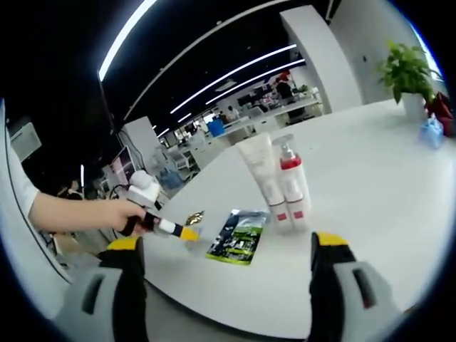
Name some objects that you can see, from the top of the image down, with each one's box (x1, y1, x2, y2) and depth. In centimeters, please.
- computer monitor: [254, 83, 272, 100], 432.4 cm
- computer monitor: [237, 94, 252, 107], 482.5 cm
- white office chair: [247, 106, 264, 118], 340.2 cm
- blue bin: [207, 119, 224, 137], 302.9 cm
- white squeeze tube: [236, 133, 293, 233], 24.5 cm
- computer monitor: [110, 146, 136, 185], 72.2 cm
- white office chair: [168, 149, 190, 170], 355.9 cm
- blue bin: [160, 169, 184, 190], 365.1 cm
- gold foil wrapper: [185, 210, 204, 226], 46.6 cm

